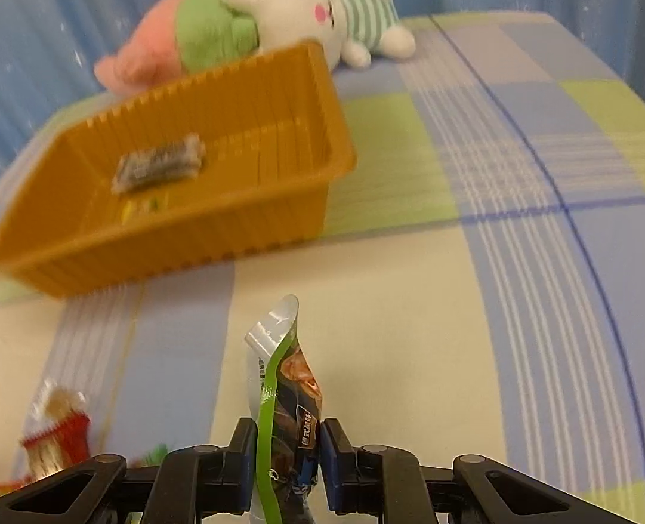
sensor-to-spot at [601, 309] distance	0.21 metres
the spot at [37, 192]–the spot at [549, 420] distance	0.41 metres
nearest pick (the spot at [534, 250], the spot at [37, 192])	the spot at [534, 250]
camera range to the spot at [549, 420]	0.18 metres
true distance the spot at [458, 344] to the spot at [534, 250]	0.08 metres
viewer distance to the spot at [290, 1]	0.39 metres
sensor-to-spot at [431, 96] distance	0.38 metres
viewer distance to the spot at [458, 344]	0.22 metres
